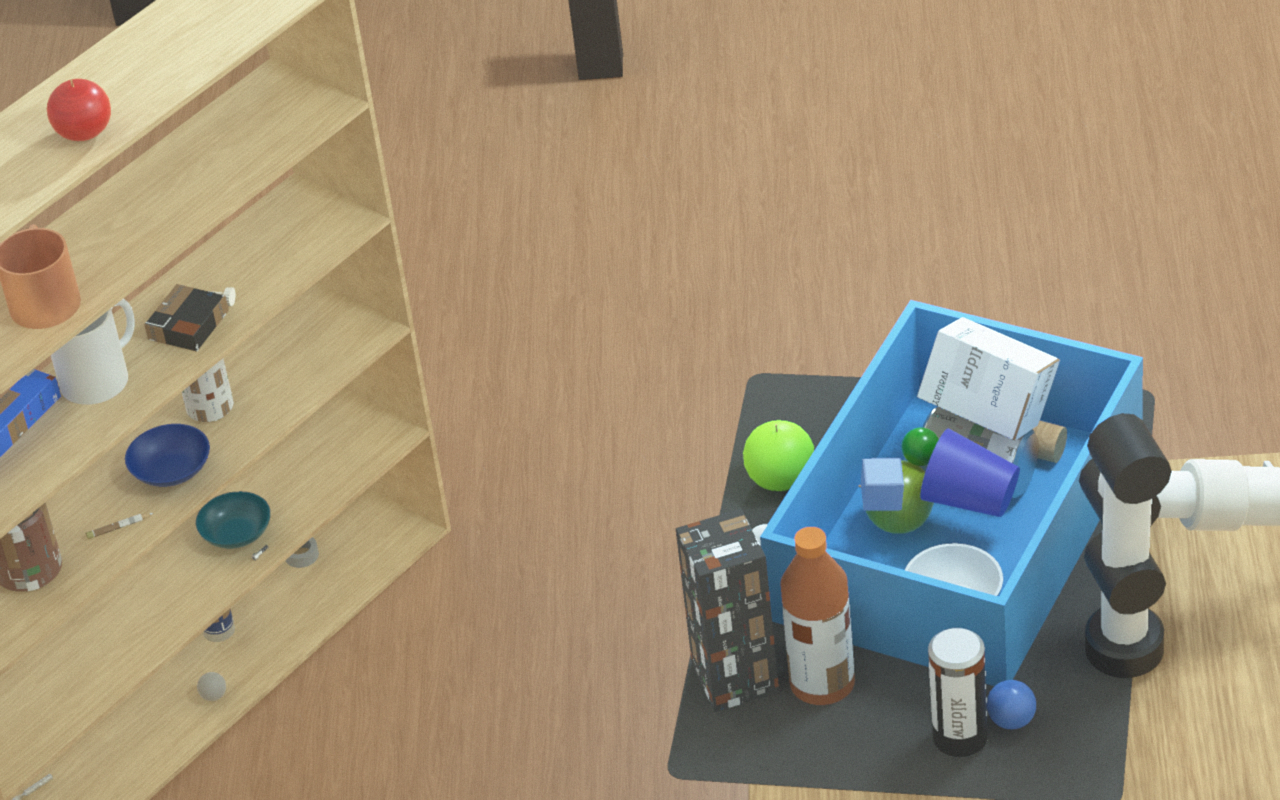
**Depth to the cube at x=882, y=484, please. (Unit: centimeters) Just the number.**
347

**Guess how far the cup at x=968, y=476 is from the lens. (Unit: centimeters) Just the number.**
347

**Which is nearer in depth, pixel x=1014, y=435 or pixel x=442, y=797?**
pixel x=1014, y=435

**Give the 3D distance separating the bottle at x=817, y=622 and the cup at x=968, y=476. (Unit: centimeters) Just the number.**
25

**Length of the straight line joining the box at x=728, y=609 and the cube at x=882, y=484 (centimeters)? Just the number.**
24

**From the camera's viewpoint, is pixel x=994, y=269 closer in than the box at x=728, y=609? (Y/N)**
N

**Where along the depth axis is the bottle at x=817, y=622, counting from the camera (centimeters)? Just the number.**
333

